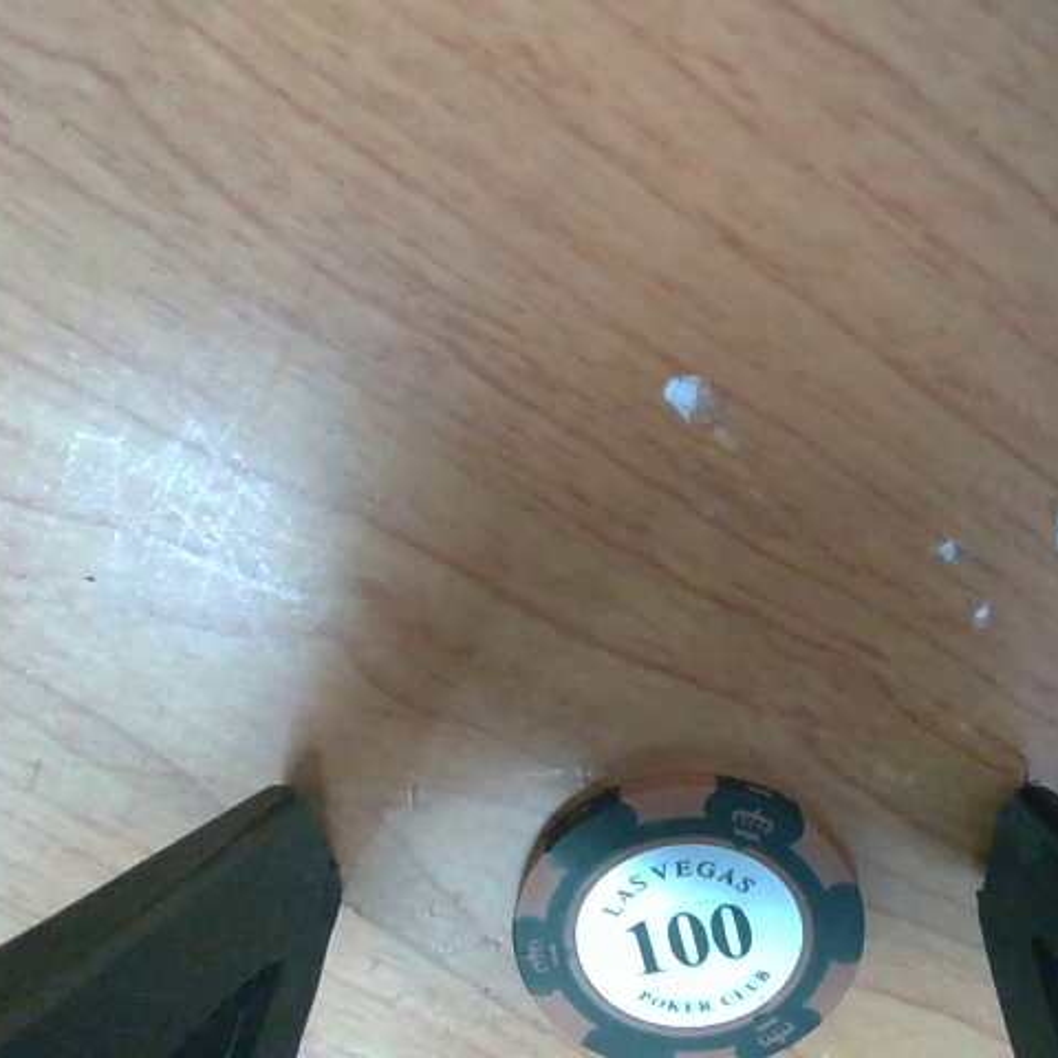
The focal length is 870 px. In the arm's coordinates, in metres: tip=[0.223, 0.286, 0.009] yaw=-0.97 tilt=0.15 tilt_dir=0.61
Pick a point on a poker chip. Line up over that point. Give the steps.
Poker chip: pixel (691, 913)
Spot straight below the gripper: (654, 833)
Offset right in the picture ≈ 0.004 m
Offset up in the picture ≈ -0.009 m
Picture right, in the arm's axes = (cos(yaw), sin(yaw)) = (cos(-0.97), sin(-0.97)) = (0.565, -0.825)
Picture up, in the arm's axes = (-sin(yaw), cos(yaw)) = (0.825, 0.565)
Move = offset right × picture right + offset up × picture up = 0.004 × (0.565, -0.825) + (-0.009) × (0.825, 0.565) = (-0.005, -0.008) m
Goal = tip + move = (0.223, 0.286) + (-0.005, -0.008) = (0.218, 0.278) m
Length of the move = √((-0.005)² + (-0.008)²) = 0.009 m
Already lined up (within 0.02 m)? 0.009 < 0.02, so yes
